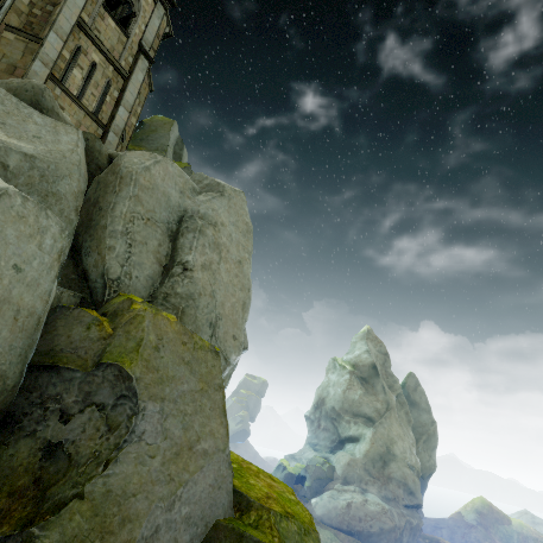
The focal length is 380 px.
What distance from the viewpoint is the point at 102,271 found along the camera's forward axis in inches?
492

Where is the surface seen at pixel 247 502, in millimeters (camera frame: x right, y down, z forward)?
(-670, 6136, 9885)

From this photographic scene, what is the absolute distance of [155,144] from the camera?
76.4 ft

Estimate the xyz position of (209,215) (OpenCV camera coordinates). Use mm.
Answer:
(-2802, -2447, 16706)

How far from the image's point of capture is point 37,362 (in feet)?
28.3

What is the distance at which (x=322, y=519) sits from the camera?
41925 mm

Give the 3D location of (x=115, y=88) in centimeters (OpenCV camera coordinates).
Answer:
(-823, -955, 1964)

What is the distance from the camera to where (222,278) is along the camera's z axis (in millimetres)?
16548

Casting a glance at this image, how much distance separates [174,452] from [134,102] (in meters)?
18.2

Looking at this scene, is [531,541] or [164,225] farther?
[531,541]

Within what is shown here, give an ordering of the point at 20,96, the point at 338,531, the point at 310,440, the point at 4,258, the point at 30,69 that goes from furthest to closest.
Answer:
the point at 310,440, the point at 338,531, the point at 30,69, the point at 20,96, the point at 4,258

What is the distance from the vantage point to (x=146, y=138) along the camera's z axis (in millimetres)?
23439

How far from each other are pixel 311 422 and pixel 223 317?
49.0m

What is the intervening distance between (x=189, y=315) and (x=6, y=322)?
22.0 feet

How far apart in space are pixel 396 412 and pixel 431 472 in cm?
1568

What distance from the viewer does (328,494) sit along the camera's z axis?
44153mm

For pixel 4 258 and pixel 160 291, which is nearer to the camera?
pixel 4 258

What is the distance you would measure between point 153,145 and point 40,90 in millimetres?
10207

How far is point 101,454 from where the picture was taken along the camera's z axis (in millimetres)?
7758

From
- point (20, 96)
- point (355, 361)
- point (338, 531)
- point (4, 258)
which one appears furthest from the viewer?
point (355, 361)

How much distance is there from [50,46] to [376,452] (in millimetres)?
52336

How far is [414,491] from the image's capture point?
48364 millimetres

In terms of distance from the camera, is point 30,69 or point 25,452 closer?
point 25,452
